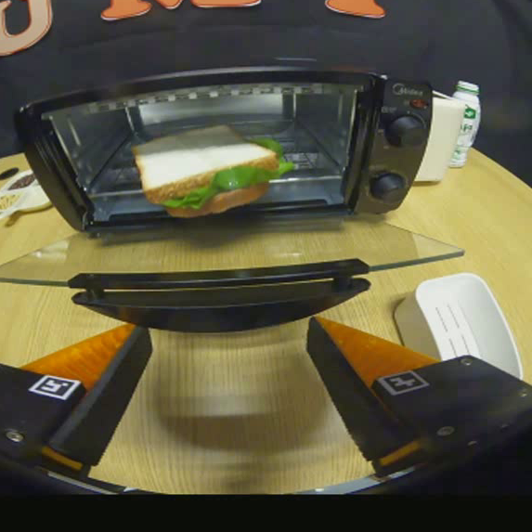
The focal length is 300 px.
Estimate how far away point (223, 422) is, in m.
0.168
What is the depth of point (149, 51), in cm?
64.8
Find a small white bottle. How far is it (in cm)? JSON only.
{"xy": [465, 88], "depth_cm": 32.4}
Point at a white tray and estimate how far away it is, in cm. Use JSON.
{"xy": [448, 316], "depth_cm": 20.9}
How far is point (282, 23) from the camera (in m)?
0.583
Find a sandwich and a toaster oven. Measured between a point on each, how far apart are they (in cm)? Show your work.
Sandwich: at (209, 170), depth ≈ 24.1 cm
Toaster oven: at (345, 119), depth ≈ 25.0 cm
Offset in the image plane ≈ 13.7 cm
Depth offset = 25.0 - 24.1 = 0.9 cm
Straight-line distance = √(offset in the image plane² + depth offset²) = √(13.7² + 0.9²) = 13.7 cm
